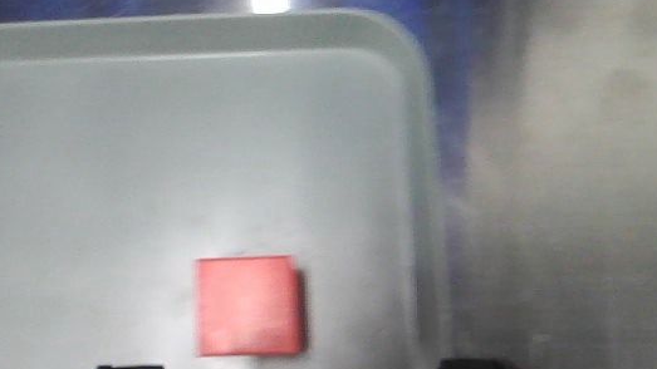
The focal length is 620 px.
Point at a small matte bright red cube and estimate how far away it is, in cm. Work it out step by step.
Pixel: (248, 295)
Endpoints: (197, 306), (299, 305)
Apparent size = sqrt((299 - 197)^2 + (306 - 305)^2) = 102 px
Real size: about 3.5 cm
Depth = focal length * real size / apparent size = 620 * 3.5 / 102 = 21.3 cm
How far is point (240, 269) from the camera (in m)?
0.217
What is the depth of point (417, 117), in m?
0.254
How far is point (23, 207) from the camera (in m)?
0.263
